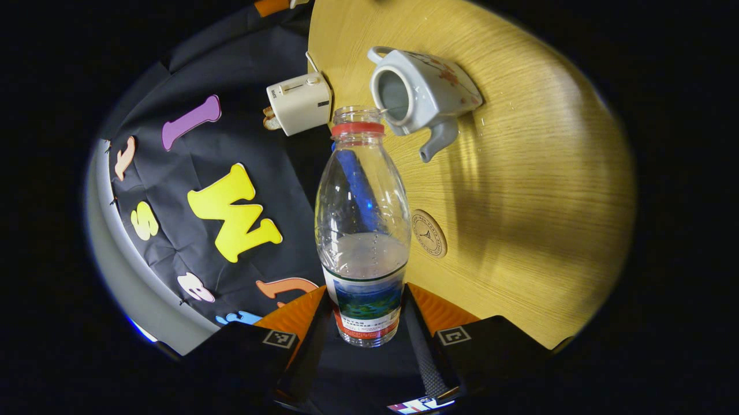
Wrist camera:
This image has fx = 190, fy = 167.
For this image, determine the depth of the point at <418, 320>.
~87 mm
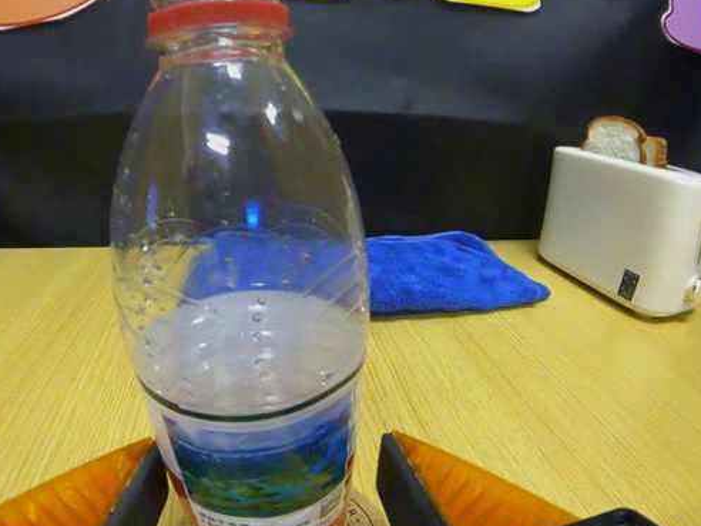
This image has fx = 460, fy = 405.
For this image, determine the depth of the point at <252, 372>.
~88 mm
